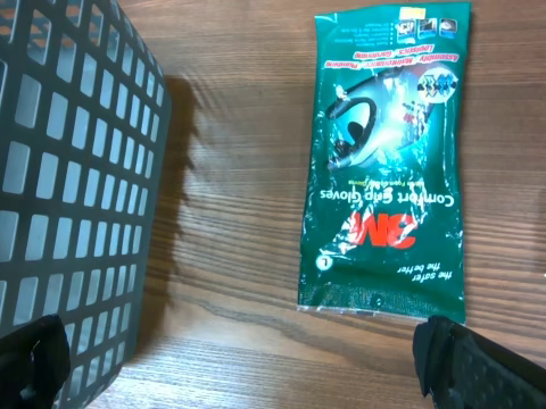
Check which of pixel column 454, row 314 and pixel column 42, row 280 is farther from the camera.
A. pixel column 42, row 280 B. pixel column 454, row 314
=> B
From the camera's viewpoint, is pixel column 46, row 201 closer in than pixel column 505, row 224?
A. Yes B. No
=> A
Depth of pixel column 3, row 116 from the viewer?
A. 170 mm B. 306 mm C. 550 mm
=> A
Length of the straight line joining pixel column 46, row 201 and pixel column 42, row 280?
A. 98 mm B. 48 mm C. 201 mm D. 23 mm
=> B
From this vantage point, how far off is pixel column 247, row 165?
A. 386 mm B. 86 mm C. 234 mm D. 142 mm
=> A
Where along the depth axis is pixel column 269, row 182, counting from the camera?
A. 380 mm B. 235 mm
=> A
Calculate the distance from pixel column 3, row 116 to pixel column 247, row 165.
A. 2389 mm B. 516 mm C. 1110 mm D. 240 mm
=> D
